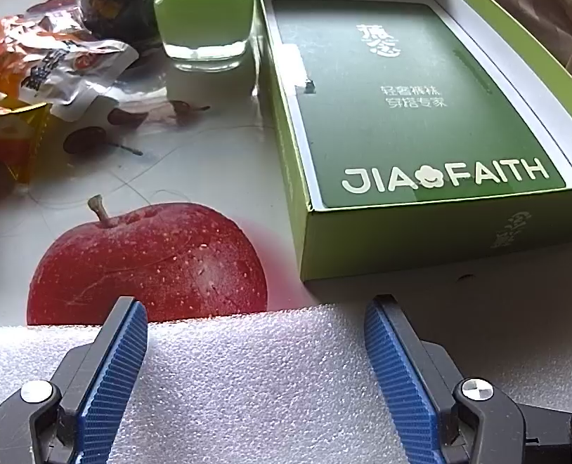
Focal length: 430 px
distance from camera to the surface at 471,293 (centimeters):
14
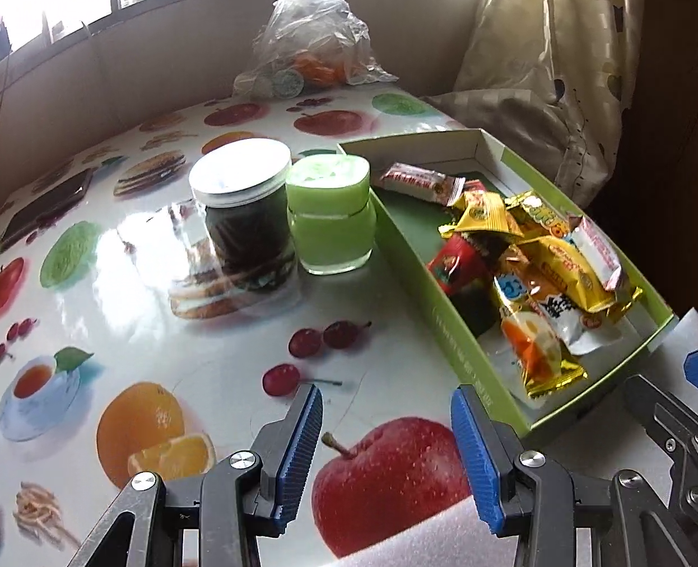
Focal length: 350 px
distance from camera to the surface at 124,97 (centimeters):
44
